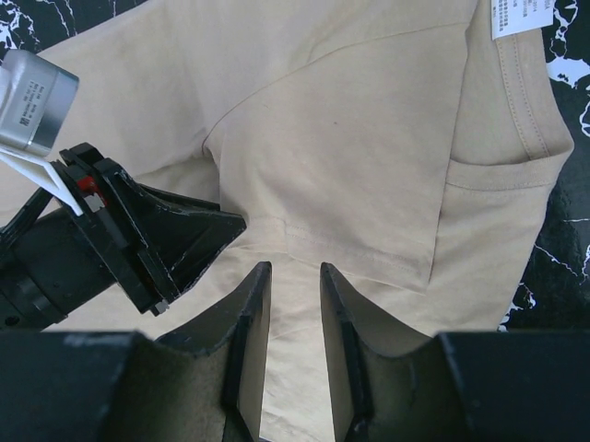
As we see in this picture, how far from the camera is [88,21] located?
1.018 ft

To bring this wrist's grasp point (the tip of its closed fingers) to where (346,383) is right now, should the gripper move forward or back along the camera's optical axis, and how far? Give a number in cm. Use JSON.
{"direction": "back", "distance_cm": 7.6}

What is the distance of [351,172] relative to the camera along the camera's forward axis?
0.267m

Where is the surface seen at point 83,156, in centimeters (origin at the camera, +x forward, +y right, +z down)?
(21.3, -12.8, -4.1)

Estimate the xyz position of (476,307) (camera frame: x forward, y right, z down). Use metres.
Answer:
(0.258, 0.128, 0.059)

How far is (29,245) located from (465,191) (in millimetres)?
268

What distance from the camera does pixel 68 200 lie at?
18.3 cm

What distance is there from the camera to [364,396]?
0.056m

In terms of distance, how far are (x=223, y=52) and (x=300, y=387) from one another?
295 mm

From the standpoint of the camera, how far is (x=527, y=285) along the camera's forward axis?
0.252m

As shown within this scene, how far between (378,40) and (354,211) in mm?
120

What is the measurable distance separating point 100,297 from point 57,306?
0.668ft

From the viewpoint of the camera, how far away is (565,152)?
22.4cm

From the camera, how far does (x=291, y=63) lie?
0.866 ft

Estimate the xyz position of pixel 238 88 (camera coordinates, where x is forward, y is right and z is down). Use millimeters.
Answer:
(280, -47, -106)

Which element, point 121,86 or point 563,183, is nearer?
point 563,183

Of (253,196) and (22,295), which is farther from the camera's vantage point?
(253,196)

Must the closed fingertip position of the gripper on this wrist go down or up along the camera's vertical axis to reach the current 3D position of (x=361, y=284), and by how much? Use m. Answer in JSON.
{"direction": "down", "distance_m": 0.028}

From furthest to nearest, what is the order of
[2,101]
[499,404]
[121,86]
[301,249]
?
[121,86] > [301,249] > [2,101] > [499,404]

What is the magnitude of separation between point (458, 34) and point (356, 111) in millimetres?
79

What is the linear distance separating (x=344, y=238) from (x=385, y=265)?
3.7cm

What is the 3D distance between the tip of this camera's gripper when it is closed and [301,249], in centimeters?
14.3

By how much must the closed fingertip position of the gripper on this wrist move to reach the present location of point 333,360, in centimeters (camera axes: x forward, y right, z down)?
(-5.1, 1.1, 1.8)

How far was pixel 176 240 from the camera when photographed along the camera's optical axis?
238 mm

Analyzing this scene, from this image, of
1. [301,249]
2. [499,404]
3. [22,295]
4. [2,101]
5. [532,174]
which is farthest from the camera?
[301,249]

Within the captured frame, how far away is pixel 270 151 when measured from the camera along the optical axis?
0.925 ft

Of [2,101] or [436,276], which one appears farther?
[436,276]
